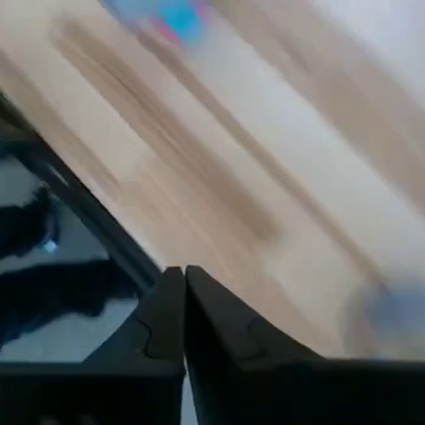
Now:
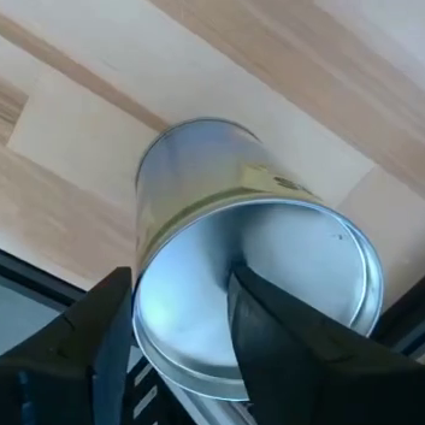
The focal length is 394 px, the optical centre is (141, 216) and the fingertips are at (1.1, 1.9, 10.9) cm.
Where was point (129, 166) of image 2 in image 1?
[337, 305]
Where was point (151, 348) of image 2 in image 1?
out of view
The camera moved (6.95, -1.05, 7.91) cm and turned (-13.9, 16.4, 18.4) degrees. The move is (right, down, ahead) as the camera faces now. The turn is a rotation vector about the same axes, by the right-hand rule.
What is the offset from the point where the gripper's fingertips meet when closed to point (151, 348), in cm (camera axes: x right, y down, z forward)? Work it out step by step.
In image 1: out of view, so can't triangulate
Depth by eye ≈ 11.0 cm
Right of the camera = (x − centre x) × depth / focal length = (151 − 141) × 11.0 / 394 = 0.3 cm
Down from the camera = (y − centre y) × depth / focal length = (348 − 216) × 11.0 / 394 = 3.7 cm
Offset = (right, down, depth) − fingertips = (0.3, 3.7, 11.0) − (1.1, 1.9, 10.9) = (-0.8, 1.8, 0.1) cm
Between the fingers? maybe
